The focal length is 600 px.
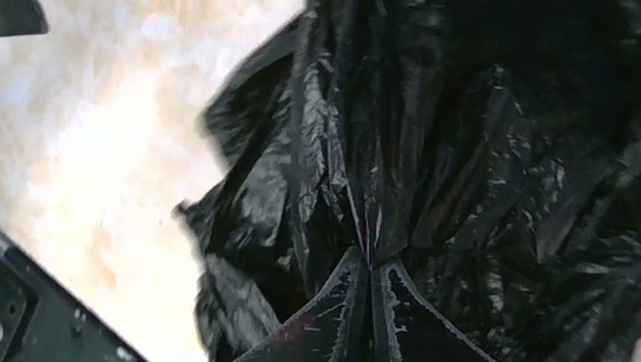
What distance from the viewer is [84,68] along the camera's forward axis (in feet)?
1.41

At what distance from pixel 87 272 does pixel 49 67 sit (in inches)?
5.85

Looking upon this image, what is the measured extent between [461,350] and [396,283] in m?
0.03

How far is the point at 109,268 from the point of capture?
406 mm

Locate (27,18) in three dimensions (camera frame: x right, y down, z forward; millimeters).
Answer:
(-108, -61, 236)

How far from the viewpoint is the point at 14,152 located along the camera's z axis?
0.46 m

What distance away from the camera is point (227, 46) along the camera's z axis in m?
0.37

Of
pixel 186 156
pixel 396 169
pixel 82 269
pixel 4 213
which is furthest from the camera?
pixel 4 213

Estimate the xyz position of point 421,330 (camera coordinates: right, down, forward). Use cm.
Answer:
(1.6, 2.3, 9.0)

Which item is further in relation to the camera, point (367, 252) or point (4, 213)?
point (4, 213)

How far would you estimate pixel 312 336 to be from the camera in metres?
0.09

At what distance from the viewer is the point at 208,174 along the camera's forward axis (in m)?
0.37

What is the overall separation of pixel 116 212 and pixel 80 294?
0.204 feet

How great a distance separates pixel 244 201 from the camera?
168 millimetres

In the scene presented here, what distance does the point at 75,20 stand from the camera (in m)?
0.44

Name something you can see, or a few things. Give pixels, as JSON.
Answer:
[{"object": "bag", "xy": [493, 87]}]

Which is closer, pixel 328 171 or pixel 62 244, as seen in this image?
pixel 328 171

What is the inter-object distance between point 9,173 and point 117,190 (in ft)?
0.35
